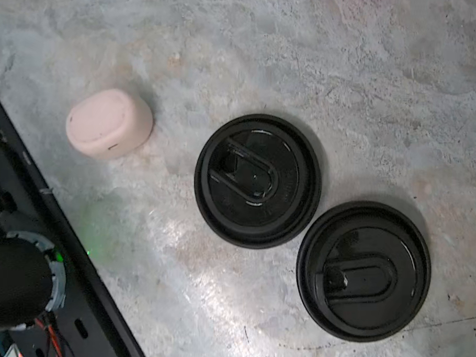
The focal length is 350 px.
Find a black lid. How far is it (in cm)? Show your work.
Pixel: (365, 252)
Edges: (297, 271), (430, 271)
Size in the image = 430 − 297 = 133 px
True size ≈ 8.7 cm
Depth = focal length × true size / size in the image = 350 × 8.7 / 133 = 22.9 cm
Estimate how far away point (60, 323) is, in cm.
27.1
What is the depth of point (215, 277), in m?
0.269
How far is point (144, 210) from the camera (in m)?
0.276
